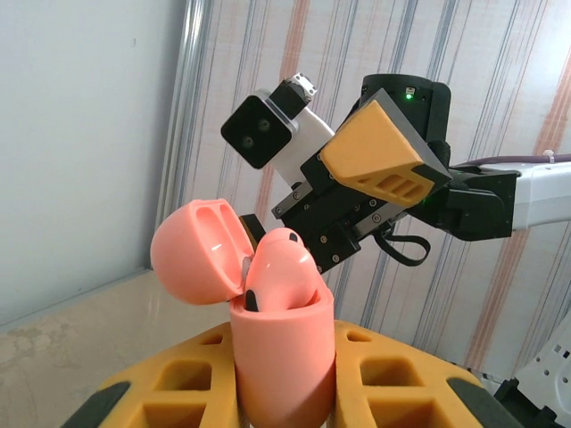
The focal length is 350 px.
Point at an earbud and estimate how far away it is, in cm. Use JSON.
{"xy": [282, 280], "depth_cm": 6.8}
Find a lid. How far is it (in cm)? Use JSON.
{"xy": [201, 245], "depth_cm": 6.8}
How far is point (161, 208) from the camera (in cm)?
90.0
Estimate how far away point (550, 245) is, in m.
0.65
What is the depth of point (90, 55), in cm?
66.2
